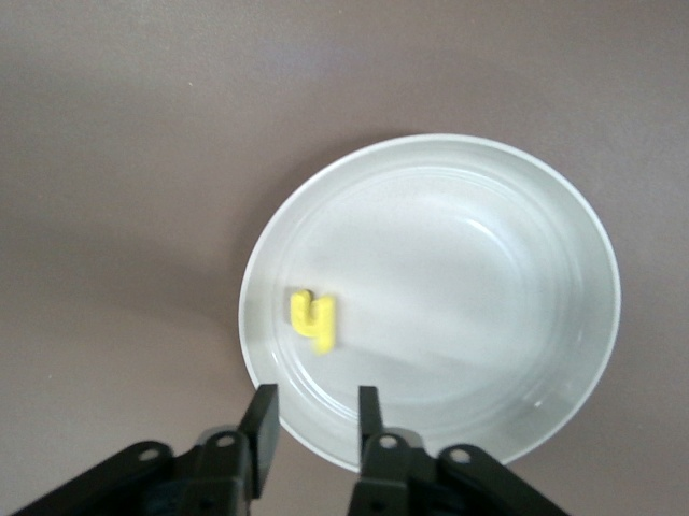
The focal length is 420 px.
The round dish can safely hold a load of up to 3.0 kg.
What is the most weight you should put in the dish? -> 3.0 kg
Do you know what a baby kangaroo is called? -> A joey
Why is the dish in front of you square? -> It isn't square; it's round.
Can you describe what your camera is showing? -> A round white dish holding a small yellow curved piece sits on a plain brownish-grey surface, with two black gripper fingers at the bottom.
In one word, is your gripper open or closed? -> Open
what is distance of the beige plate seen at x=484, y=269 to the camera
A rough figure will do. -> 230 mm
